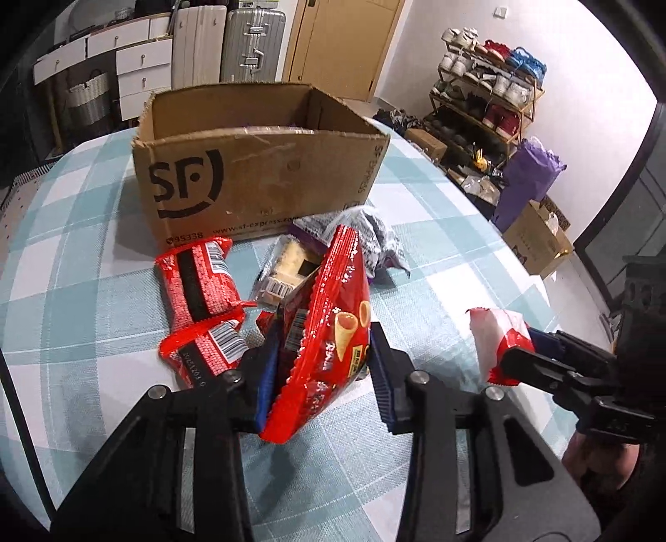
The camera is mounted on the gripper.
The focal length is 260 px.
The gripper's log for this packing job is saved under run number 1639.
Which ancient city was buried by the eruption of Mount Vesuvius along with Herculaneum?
Pompeii was buried by that eruption in AD 79.
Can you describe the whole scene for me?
A table with a blue-green and white checked cloth holds a cardboard box and several snack packets, one of them in a black gripper. Behind it are two suitcases, white drawers, a wooden door and a rack full of shoes. Another gripper on the right is by a red and white packet.
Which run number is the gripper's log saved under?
Run number 1639.
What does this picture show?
A black gripper holds a red snack packet above a checked tablecloth, with other packets and a cardboard box nearby.
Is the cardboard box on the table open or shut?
It is open at the top.
How far is the open SF cardboard box at (258, 167) from where the picture was taken? (in meters)
0.166
